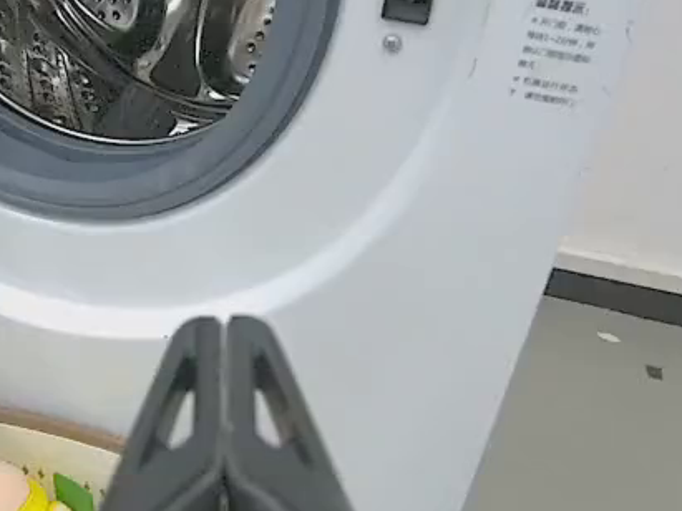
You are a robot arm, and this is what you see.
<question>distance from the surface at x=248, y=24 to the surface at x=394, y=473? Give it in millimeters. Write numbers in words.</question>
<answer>four hundred sixty-eight millimetres</answer>
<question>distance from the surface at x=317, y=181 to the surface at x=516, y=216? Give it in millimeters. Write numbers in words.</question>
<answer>one hundred six millimetres</answer>
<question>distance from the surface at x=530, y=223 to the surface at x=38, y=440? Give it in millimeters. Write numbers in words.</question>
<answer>three hundred seventy millimetres</answer>
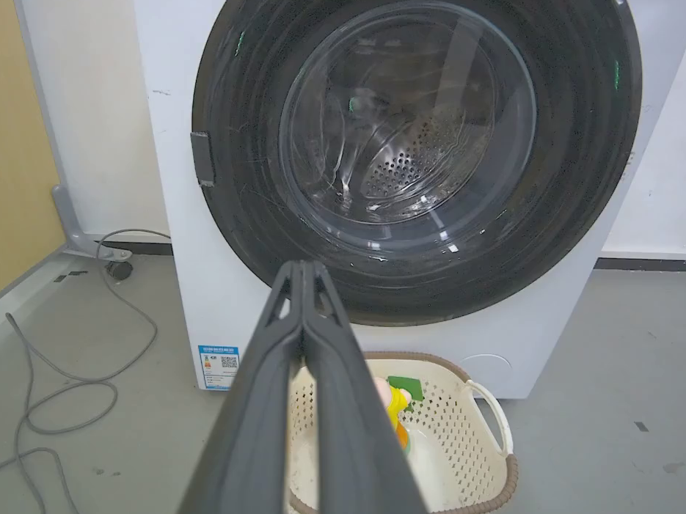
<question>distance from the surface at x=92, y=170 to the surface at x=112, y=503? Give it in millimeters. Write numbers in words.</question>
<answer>eight hundred twenty-seven millimetres</answer>
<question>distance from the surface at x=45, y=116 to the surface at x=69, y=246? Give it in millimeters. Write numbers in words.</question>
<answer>three hundred fifty-nine millimetres</answer>
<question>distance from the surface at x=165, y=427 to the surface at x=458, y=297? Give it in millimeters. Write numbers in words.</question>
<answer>five hundred thirty-seven millimetres</answer>
